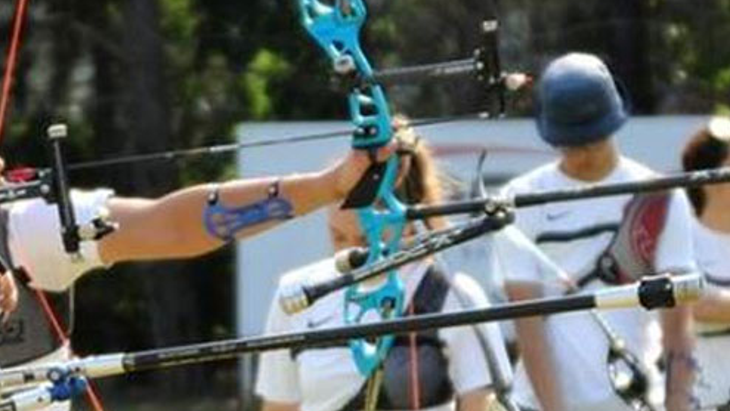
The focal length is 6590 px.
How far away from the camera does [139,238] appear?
1060 centimetres

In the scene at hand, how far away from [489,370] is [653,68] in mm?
31328

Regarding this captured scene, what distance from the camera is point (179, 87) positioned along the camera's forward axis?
154ft

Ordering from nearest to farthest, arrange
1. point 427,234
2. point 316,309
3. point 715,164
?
point 427,234, point 316,309, point 715,164

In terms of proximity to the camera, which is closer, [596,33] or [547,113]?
[547,113]

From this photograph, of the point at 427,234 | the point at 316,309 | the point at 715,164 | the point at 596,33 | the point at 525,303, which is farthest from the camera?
the point at 596,33

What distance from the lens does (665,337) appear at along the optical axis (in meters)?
15.9

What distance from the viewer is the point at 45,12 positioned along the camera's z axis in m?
46.4

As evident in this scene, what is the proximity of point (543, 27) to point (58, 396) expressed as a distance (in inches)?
1378

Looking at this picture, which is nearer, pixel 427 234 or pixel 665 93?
pixel 427 234

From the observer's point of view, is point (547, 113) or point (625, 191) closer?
point (625, 191)

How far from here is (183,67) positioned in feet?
156

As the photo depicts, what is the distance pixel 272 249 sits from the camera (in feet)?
127

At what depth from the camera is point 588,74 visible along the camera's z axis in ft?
49.7

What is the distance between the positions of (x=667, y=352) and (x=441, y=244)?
5.48m

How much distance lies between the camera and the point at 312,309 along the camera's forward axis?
13501 mm

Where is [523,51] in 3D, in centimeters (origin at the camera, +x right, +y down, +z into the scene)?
(107, -104, 4437)

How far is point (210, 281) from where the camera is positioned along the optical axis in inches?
1858

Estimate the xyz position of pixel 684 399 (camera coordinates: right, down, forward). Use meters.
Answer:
(0.77, 0.47, 15.95)

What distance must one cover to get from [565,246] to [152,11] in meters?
30.4

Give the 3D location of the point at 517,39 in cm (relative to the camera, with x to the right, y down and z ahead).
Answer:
(103, -112, 4428)

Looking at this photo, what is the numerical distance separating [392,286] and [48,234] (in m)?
1.68

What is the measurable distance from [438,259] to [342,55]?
2.80 metres
